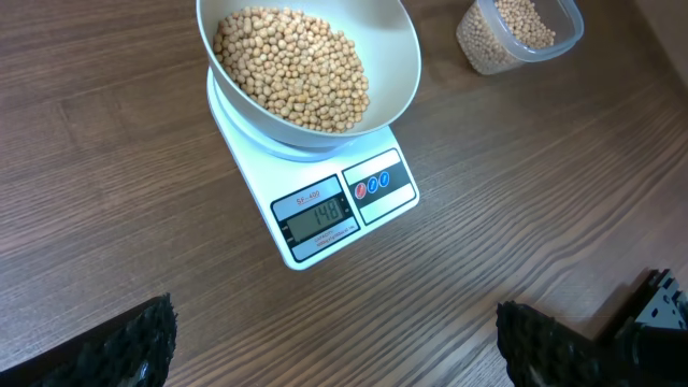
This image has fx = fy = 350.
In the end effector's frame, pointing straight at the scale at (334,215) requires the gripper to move down.
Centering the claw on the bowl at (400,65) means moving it 2 inches to the right and 2 inches up.
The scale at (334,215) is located 8 inches from the end effector's fingertips.
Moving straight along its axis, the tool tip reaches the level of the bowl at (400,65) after 9 inches.
